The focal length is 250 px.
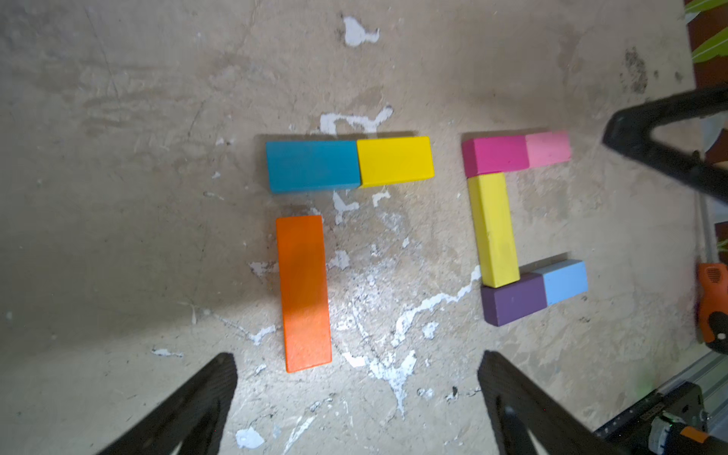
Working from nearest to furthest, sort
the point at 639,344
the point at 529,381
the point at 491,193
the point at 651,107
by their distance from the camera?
the point at 529,381, the point at 651,107, the point at 491,193, the point at 639,344

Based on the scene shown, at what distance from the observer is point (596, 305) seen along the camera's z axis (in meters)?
0.279

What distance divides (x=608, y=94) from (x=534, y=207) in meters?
0.187

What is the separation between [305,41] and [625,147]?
195 mm

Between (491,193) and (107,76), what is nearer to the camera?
(107,76)

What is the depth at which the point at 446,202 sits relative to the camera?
0.712 ft

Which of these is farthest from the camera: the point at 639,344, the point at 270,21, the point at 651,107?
the point at 639,344

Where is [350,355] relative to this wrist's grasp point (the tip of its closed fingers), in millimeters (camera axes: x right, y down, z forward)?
(-8, 38, 88)

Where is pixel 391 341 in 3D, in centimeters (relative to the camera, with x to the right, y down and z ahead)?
(2.3, 8.4, 19.4)

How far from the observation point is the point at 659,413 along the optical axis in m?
0.296

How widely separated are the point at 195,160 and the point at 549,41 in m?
0.356

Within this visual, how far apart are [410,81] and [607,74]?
27.9 cm

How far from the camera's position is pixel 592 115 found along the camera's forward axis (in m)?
0.292

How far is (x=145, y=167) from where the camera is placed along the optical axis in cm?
14.7

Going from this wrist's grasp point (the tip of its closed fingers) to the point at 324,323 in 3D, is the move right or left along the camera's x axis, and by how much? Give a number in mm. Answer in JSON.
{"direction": "left", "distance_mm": 24}

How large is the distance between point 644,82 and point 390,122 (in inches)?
15.09

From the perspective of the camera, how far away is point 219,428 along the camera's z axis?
0.282 ft

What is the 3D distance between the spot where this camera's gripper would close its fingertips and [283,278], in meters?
0.080

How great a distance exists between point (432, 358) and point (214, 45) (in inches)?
10.26

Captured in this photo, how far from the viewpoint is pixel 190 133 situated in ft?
0.510

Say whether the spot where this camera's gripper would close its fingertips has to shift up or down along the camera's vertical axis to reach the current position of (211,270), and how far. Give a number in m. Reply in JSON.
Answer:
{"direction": "up", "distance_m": 0.024}

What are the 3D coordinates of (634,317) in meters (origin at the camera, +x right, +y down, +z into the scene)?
(0.325, 0.104, 0.302)

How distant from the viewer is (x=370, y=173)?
178 millimetres

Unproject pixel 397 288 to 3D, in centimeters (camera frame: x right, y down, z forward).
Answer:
(2.8, 4.7, 19.8)

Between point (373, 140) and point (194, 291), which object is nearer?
point (194, 291)

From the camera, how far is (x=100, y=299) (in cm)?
13.7

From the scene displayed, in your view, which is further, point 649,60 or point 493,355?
point 649,60
